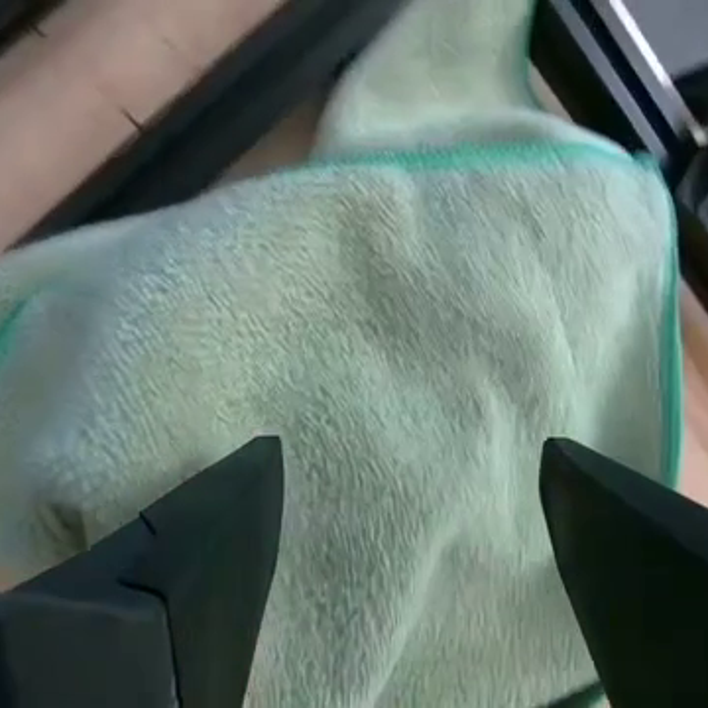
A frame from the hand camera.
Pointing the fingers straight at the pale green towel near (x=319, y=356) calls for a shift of 0.8 in to the left and 0.3 in up.
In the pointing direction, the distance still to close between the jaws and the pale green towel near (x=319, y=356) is 1.4 in.
